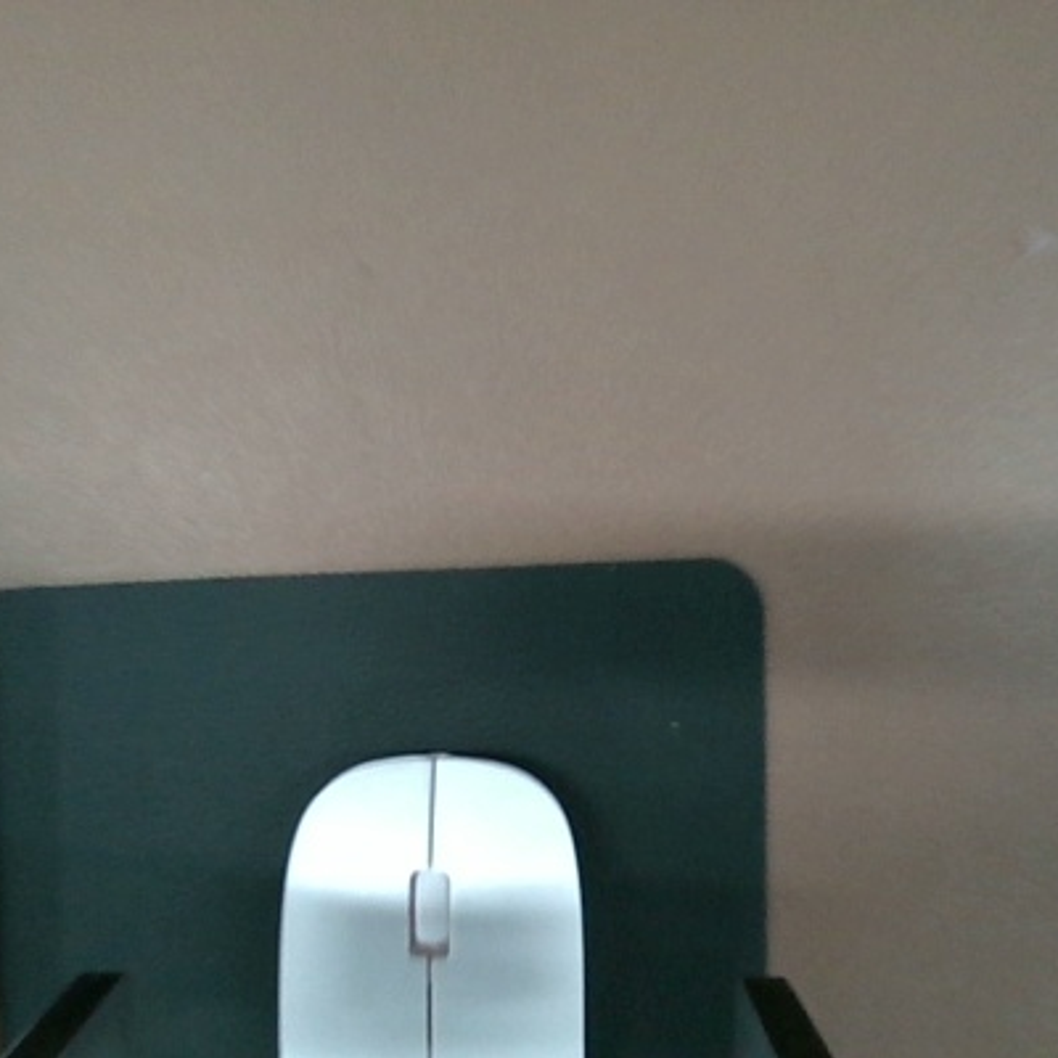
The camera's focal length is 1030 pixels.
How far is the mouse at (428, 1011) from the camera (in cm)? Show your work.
True span ≈ 5.8 cm
Opposite edges: (279, 1011), (583, 1011)
Span in the image = 583 − 279 = 304 px
Distance from the camera = focal length × true span / span in the image = 1030 × 5.8 / 304 = 19.7 cm
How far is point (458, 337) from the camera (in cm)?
19.7
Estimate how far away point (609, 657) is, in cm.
20.2
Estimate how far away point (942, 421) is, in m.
0.196
